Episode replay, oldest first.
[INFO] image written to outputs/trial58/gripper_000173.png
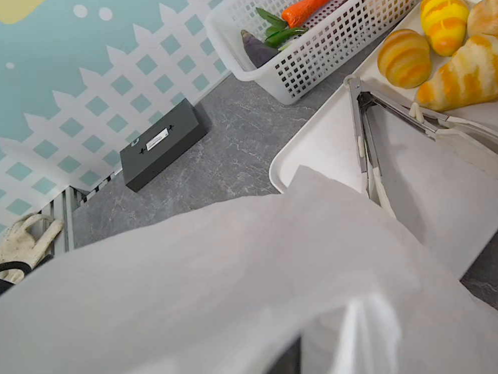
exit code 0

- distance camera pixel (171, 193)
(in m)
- 0.580m.
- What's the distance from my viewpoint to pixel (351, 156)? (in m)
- 0.416m.
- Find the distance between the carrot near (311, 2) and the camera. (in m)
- 0.591m.
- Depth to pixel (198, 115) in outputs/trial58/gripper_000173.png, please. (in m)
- 0.649m.
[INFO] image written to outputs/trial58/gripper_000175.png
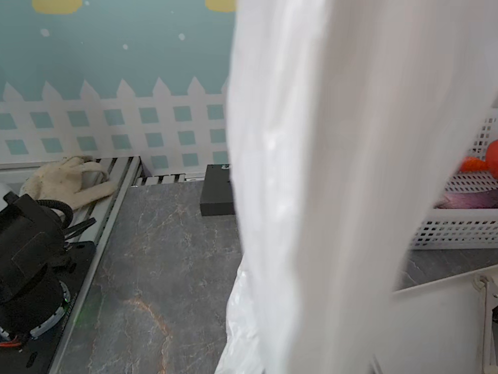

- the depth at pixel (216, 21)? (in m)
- 0.549m.
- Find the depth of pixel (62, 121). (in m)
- 0.653m.
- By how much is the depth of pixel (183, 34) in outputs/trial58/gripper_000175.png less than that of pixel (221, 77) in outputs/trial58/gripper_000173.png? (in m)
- 0.156m.
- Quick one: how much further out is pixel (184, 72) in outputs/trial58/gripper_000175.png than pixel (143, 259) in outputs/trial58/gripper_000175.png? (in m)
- 0.086m.
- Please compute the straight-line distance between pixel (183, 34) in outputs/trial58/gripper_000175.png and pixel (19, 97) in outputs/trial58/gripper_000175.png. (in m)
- 0.295m.
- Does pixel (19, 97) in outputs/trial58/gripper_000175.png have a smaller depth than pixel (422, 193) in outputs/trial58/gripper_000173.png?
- No.
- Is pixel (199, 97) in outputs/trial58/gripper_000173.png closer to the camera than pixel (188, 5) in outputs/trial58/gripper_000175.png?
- No.
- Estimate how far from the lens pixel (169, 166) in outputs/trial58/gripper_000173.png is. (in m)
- 0.621m.
